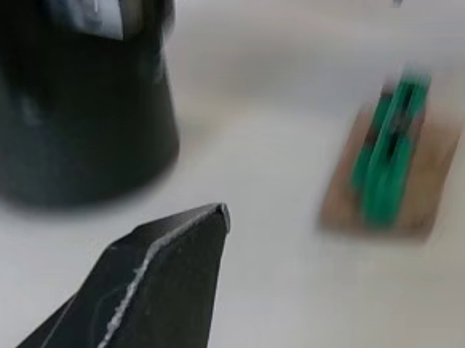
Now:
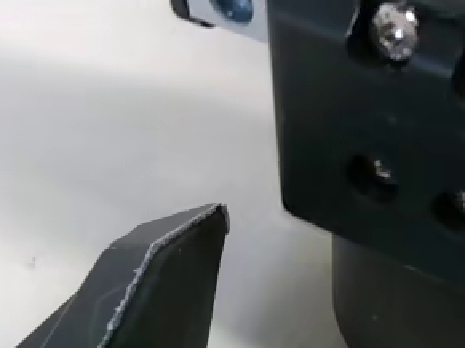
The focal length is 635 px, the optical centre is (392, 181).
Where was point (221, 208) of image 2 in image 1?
on the gripper
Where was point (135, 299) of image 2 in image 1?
on the gripper
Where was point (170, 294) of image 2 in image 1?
on the gripper
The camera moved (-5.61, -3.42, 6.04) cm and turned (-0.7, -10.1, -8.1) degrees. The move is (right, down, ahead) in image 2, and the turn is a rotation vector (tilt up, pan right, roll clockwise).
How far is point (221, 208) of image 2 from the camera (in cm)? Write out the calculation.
Same point in image 1: it moves with the camera, so can't triangulate
Estimated depth ≈ 8.5 cm
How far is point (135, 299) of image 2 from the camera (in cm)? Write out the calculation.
Same point in image 1: it moves with the camera, so can't triangulate
Estimated depth ≈ 6.7 cm
